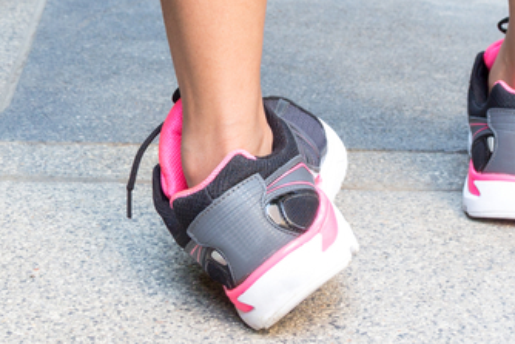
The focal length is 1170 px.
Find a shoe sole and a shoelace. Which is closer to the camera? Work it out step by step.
Shoe sole: pixel (302, 255), depth ≈ 61.8 cm
Shoelace: pixel (138, 165), depth ≈ 69.7 cm
Depths: 61.8 < 69.7
Closer: shoe sole
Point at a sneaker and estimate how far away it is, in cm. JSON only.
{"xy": [259, 210], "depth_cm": 61.7}
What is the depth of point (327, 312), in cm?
65.7
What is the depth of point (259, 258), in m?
0.61
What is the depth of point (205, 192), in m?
0.62
